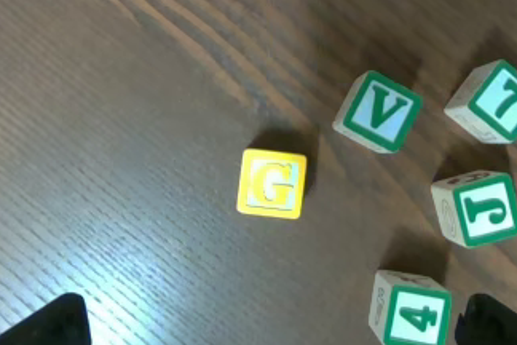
Suppose the image is mirrored across its horizontal midline. Is the green-lettered cube at pixel (474, 195) then right or left of centre? right
If the arm swaps the places of the green-lettered cube at pixel (474, 195) and the yellow block at pixel (272, 182), which way does the green-lettered cube at pixel (474, 195) travel in the image, left or right? left
